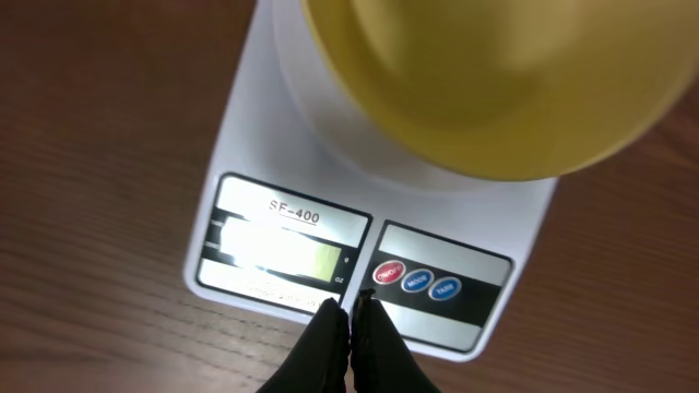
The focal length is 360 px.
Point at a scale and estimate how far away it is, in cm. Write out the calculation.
Pixel: (311, 233)
Opposite edges: (216, 144), (534, 238)
Span in pixels = √((534 − 216)² + (238 − 144)²) = 332 px
Physical span ≈ 15.0 cm
Distance from the camera = focal length × physical span ÷ span in pixels = 360 × 15.0 ÷ 332 = 16.3 cm
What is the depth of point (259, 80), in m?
0.144
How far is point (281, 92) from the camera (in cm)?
14.5
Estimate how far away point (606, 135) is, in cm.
10.2
